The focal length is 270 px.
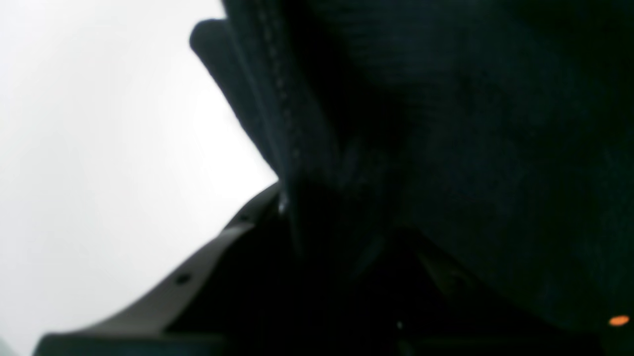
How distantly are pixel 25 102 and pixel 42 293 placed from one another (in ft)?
0.497

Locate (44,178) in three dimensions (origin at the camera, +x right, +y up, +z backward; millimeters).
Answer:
(-178, 1, -169)

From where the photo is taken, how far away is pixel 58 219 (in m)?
0.177

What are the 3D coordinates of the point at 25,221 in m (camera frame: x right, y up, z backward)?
(-0.212, -0.029, -0.187)

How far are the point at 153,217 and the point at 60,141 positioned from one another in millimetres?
73

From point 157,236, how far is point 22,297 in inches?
6.95

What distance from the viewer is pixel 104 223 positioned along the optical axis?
0.165m

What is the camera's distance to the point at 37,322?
222mm

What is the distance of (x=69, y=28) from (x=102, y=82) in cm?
3.0

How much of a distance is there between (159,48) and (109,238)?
122 mm

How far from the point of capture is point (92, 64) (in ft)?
0.441

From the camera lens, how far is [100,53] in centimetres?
13.2

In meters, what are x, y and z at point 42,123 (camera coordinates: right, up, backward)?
(-0.165, 0.034, -0.156)

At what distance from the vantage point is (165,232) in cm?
15.5

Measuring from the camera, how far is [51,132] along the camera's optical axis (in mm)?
156

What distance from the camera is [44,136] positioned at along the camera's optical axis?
15.8 centimetres

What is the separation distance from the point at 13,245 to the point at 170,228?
158mm

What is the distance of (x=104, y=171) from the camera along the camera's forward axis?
15.3 cm
